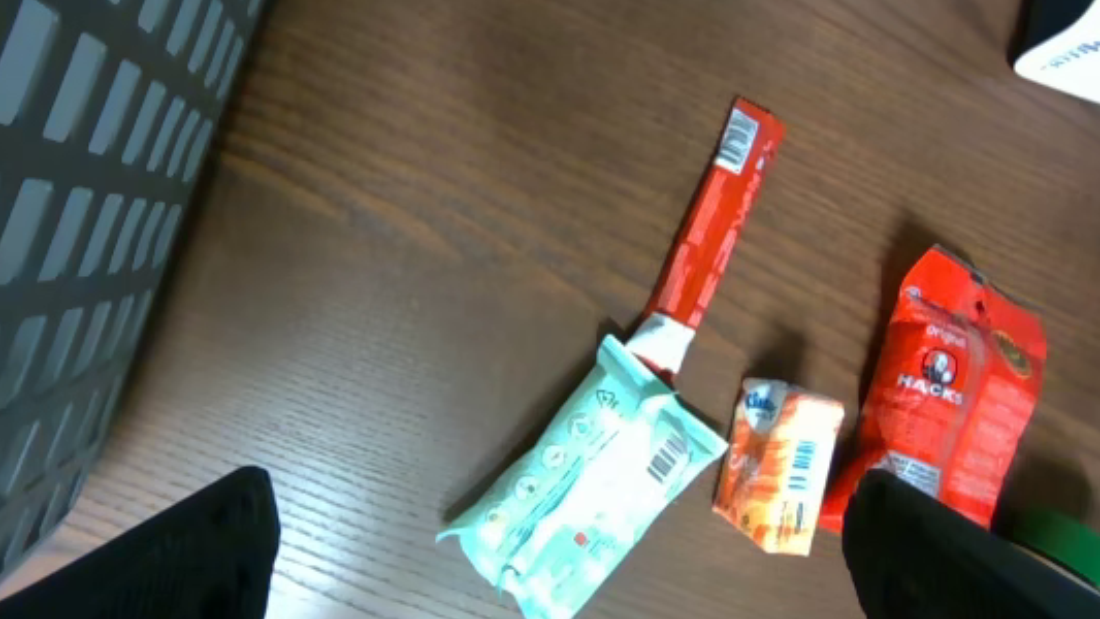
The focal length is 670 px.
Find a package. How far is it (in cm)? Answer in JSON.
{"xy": [956, 380], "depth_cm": 33.2}
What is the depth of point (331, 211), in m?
0.326
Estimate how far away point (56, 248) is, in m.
0.177
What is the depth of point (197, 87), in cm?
23.6
